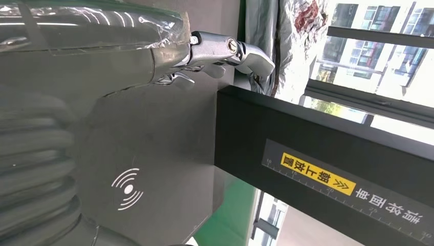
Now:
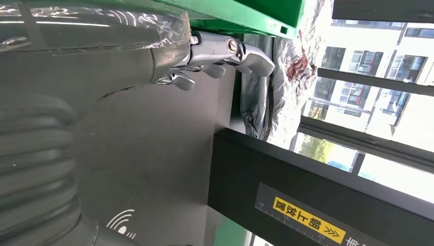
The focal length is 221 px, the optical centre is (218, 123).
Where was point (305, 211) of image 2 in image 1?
[314, 165]
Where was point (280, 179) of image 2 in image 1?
[288, 134]
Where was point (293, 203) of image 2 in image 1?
[301, 158]
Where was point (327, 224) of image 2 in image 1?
[336, 177]
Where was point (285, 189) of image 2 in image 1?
[293, 144]
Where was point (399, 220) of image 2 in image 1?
[415, 169]
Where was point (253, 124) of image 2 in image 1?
[259, 82]
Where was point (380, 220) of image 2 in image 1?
[393, 170]
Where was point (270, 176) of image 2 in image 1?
[277, 132]
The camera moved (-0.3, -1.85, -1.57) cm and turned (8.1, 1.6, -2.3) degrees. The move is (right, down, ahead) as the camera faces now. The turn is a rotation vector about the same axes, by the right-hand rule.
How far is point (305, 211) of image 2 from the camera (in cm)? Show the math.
Same point in image 1: (314, 165)
Lens distortion: small
Without the rotation = (314, 165) rotated by (-8.1, -1.6, 2.3) degrees = (308, 202)
Shift in y = 202 - 211 = -9 px, too small to triangulate
Depth by eye ≈ 30.4 cm
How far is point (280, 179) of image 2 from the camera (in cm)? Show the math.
Same point in image 1: (288, 134)
Lens distortion: small
Without the rotation = (288, 134) rotated by (-8.1, -1.6, 2.3) degrees = (281, 168)
Shift in y = 168 - 179 = -11 px
Pixels from centre = 168 - 123 = 45 px
Depth = (focal length · move down - pixels from centre · move ahead) / shift = (221 · (-1.85) - 45 · (-1.57)) / (-11) = (-408.85 - (-70.65)) / (-11) = -338.2 / (-11) = 30.7 cm
